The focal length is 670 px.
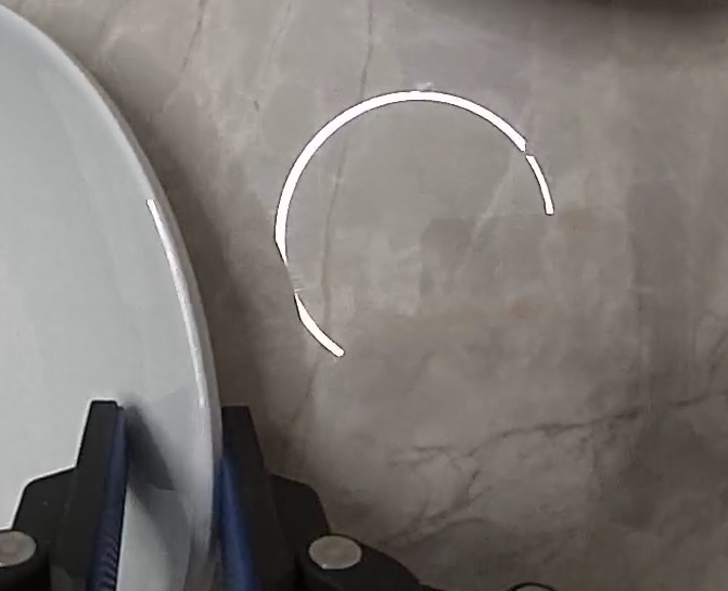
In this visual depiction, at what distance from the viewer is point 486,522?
123mm

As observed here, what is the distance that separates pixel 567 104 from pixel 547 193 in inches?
0.68

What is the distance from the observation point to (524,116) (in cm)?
12.1

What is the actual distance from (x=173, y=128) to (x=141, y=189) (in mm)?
31

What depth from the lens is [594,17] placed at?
117 mm

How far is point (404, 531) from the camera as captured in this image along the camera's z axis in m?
0.127

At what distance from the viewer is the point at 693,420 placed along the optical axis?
115 millimetres

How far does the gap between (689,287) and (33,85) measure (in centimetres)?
13.6

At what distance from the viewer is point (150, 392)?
0.117 meters

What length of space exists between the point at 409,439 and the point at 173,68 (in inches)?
3.66

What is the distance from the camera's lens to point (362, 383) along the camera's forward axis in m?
0.129

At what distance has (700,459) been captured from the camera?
0.114 meters

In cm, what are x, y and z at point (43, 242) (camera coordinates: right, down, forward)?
(-6.8, -1.1, 13.0)

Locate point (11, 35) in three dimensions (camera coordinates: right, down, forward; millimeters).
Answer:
(-71, -55, 117)

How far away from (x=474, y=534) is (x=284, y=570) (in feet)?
0.184

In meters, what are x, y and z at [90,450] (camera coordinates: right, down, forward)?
(-0.043, 0.026, 0.099)

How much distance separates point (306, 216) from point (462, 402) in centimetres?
4.7

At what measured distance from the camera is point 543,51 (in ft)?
0.391

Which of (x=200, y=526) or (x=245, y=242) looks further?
(x=245, y=242)
